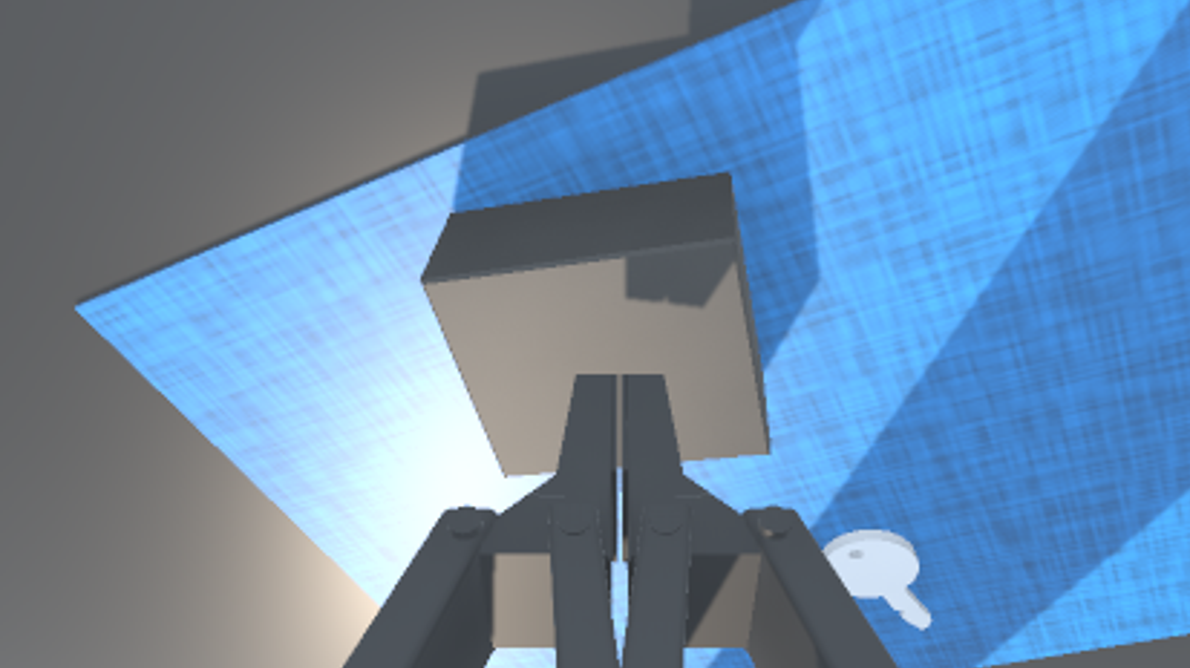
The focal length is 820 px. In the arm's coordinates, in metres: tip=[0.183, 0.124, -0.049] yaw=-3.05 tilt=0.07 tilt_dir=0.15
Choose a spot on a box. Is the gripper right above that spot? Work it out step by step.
Box: at (603, 315)
Where the gripper would land: (627, 348)
Offset right in the picture ≈ -0.004 m
Offset up in the picture ≈ 0.007 m
Picture right, in the arm's axes = (cos(yaw), sin(yaw)) = (cos(-3.05), sin(-3.05)) = (-0.996, -0.091)
Picture up, in the arm's axes = (-sin(yaw), cos(yaw)) = (0.091, -0.996)
Move = offset right * picture right + offset up * picture up = -0.004 * (-0.996, -0.091) + 0.007 * (0.091, -0.996) = (0.005, -0.007) m
Target = tip + move = (0.183, 0.124) + (0.005, -0.007) = (0.188, 0.117) m
Distance to move = sqrt(0.005^2 + (-0.007)^2) = 0.009 m
Lined up (within 0.02 m)? 0.009 < 0.02, so yes
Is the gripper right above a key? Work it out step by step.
Key: at (880, 571)
Where the gripper would land: (627, 348)
Offset right in the picture ≈ 0.070 m
Offset up in the picture ≈ -0.099 m
Picture right, in the arm's axes = (cos(yaw), sin(yaw)) = (cos(-3.05), sin(-3.05)) = (-0.996, -0.091)
Picture up, in the arm's axes = (-sin(yaw), cos(yaw)) = (0.091, -0.996)
Move = offset right * picture right + offset up * picture up = 0.070 * (-0.996, -0.091) + (-0.099) * (0.091, -0.996) = (-0.079, 0.092) m
Target = tip + move = (0.183, 0.124) + (-0.079, 0.092) = (0.104, 0.216) m
Distance to move = sqrt((-0.079)^2 + 0.092^2) = 0.121 m
Lined up (within 0.02 m)? 0.121 >= 0.02, so no
